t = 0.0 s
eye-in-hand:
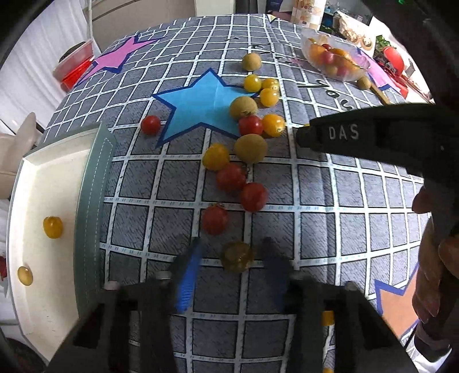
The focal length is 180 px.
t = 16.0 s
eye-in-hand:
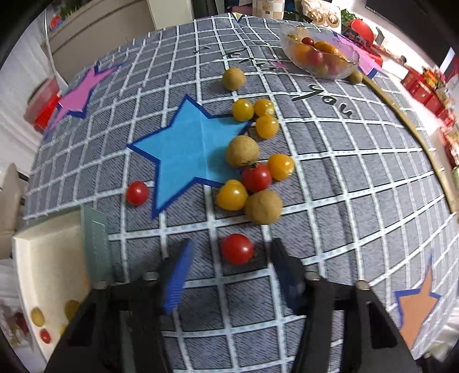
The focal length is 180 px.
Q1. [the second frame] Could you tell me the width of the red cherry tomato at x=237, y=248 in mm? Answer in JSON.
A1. {"estimate_mm": 23}

